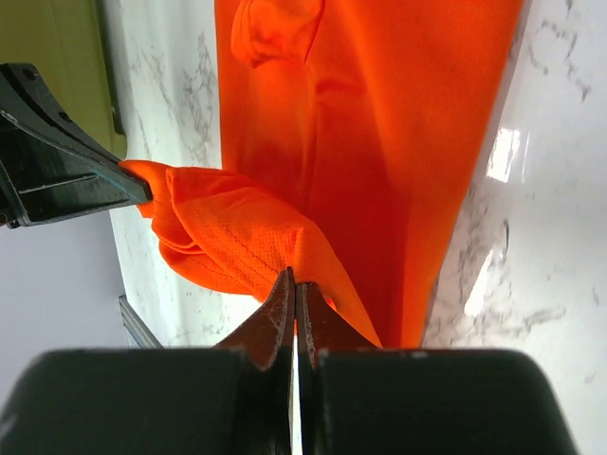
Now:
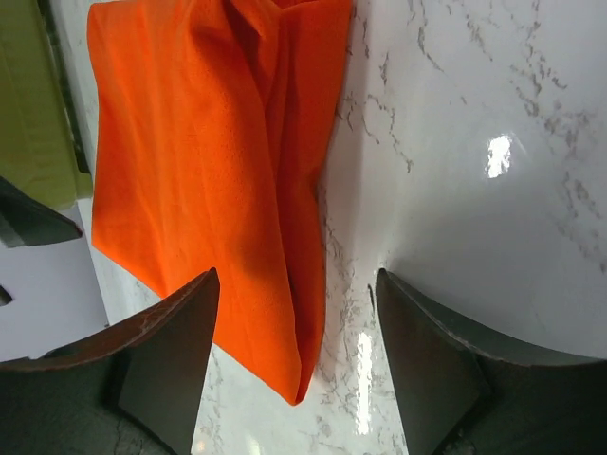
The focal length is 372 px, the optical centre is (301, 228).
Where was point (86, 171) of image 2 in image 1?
[122, 133]
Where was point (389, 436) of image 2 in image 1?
hidden
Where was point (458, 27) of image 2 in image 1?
out of view
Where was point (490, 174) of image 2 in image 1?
out of view
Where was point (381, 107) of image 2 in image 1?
[559, 34]
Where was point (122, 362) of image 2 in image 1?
on the gripper
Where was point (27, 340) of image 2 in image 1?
[43, 306]
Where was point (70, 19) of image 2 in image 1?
out of view
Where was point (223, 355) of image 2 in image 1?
hidden
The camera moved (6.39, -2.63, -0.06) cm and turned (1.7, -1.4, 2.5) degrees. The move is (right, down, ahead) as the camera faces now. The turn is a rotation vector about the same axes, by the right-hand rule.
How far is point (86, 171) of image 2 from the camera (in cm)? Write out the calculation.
Same point in image 1: (122, 133)
Lens distortion: small
Without the rotation = (122, 133) rotated by (-1.7, 1.4, -2.5) degrees = (131, 153)
Parallax in x = 131 − 86 = 45 px
Pixels from centre = 131 − 301 = -170 px
Depth = (focal length × move right − pixels from centre × move ahead) ÷ parallax = (372 × 6.39 − (-170) × (-0.06)) ÷ 45 = (2377.08 − 10.2) ÷ 45 = 2366.88 ÷ 45 = 52.6 cm
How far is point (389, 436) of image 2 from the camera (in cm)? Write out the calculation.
Same point in image 1: hidden, so can't triangulate
Estimated depth ≈ 17.6 cm
